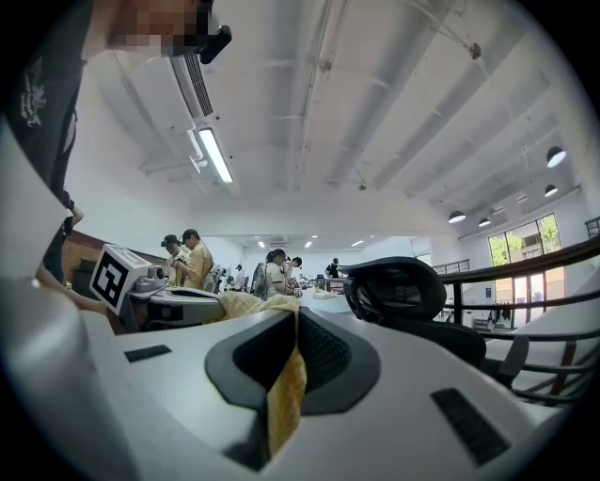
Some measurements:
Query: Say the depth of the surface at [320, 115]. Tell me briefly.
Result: Roughly 6.7ft from the viewpoint.
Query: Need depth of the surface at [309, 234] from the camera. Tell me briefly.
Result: 13.2ft from the camera.
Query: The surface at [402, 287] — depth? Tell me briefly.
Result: Depth: 0.9ft.
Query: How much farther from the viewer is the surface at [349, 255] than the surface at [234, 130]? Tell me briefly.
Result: The surface at [349, 255] is 13.6ft farther back.
